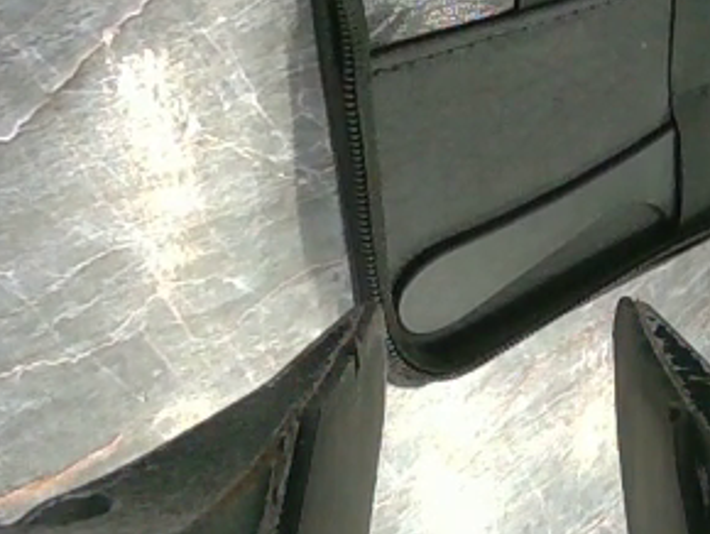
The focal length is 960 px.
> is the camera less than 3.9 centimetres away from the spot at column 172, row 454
No.
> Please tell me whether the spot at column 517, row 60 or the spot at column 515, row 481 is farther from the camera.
The spot at column 515, row 481.
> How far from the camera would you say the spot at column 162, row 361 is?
21.8 centimetres.
